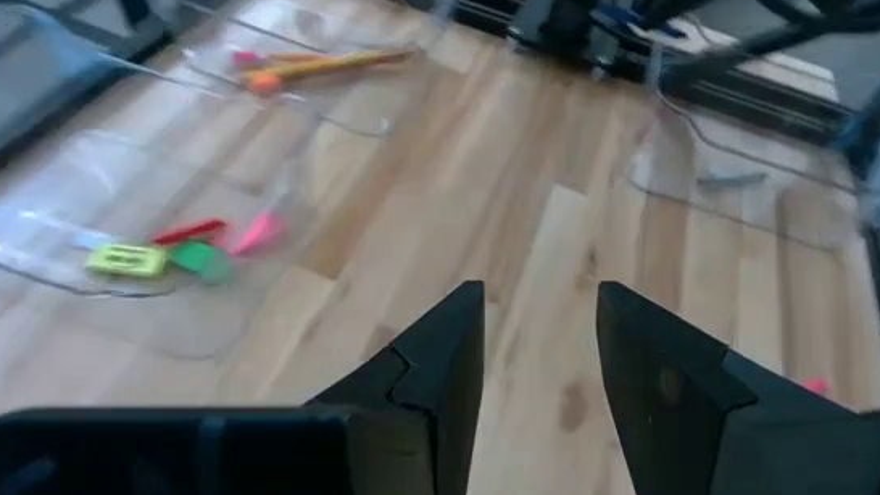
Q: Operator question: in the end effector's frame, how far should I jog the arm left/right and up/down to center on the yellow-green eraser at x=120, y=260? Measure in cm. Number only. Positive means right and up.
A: (-28.5, -10.0)
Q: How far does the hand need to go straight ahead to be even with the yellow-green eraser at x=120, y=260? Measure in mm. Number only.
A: 241
